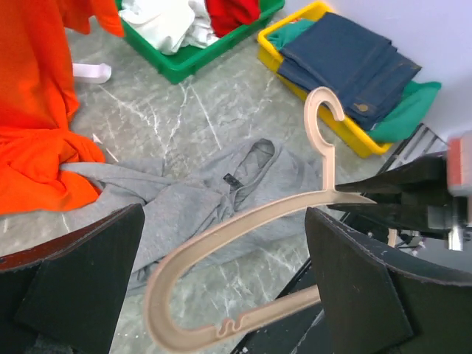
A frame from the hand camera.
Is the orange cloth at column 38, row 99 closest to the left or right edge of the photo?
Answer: left
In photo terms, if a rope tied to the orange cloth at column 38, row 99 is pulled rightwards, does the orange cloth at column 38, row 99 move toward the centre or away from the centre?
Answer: toward the centre
